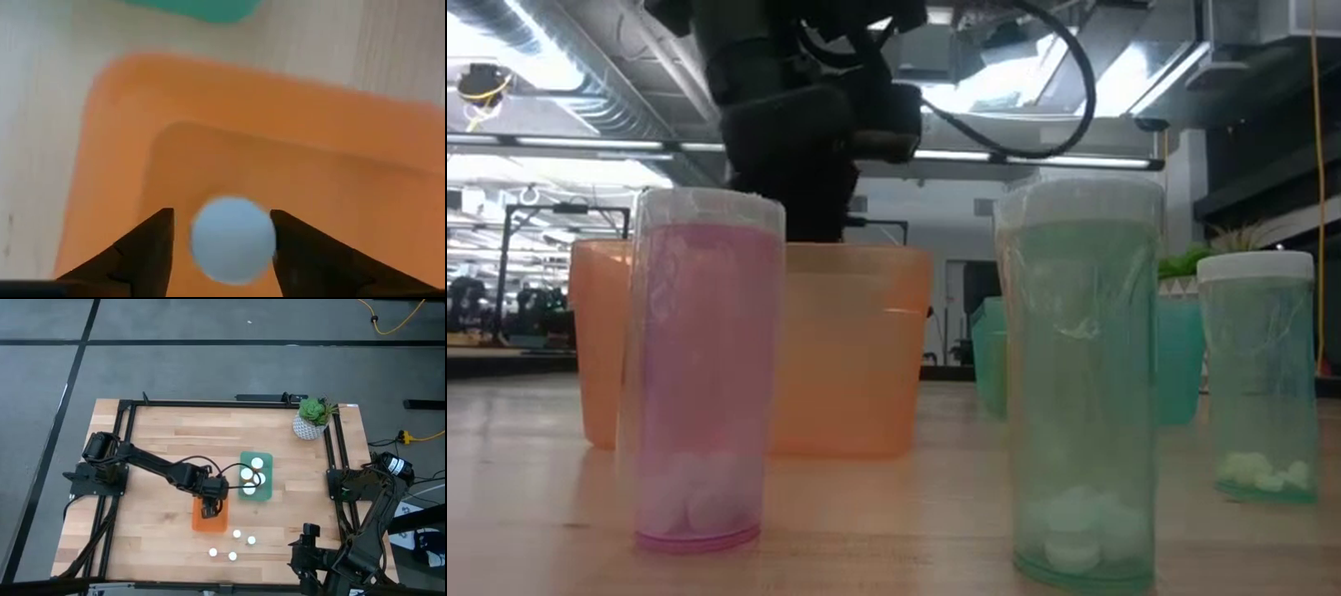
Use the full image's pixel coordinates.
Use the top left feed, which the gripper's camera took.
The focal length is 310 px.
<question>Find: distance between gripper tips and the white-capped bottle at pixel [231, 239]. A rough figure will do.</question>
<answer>2 centimetres</answer>
